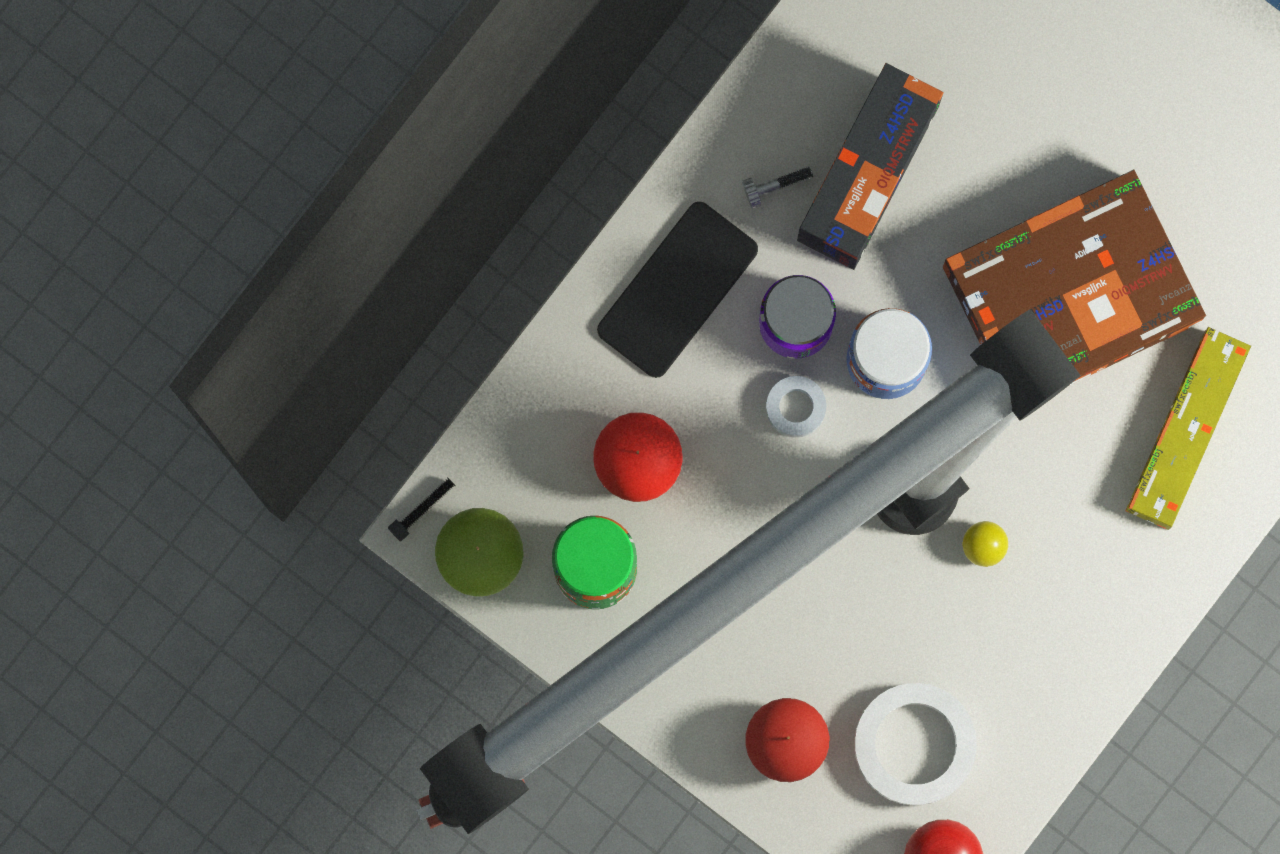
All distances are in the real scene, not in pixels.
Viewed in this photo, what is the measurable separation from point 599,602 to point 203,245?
3.457 feet

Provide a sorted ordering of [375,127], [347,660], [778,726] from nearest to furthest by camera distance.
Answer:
[375,127], [778,726], [347,660]

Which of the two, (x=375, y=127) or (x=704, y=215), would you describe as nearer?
(x=375, y=127)

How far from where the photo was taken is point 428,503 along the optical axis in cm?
499.3

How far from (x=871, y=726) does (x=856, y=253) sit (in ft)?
1.44

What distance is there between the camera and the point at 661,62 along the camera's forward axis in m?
5.81

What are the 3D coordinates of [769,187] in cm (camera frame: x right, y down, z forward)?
(12.2, -22.5, 501.7)

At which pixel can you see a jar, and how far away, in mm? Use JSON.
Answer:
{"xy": [797, 316], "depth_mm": 4928}

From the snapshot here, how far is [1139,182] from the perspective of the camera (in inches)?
195.89

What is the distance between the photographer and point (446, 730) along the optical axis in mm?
5738

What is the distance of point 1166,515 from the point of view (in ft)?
16.30

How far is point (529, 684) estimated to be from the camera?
574.3cm

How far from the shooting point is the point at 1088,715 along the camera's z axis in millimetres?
4984

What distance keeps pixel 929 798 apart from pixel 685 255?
558mm

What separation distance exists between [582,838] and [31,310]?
82.6cm

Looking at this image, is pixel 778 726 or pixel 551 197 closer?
pixel 778 726

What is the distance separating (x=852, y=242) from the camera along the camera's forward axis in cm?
494.3

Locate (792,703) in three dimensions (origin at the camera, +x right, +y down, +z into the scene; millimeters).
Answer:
(141, 255, 4930)
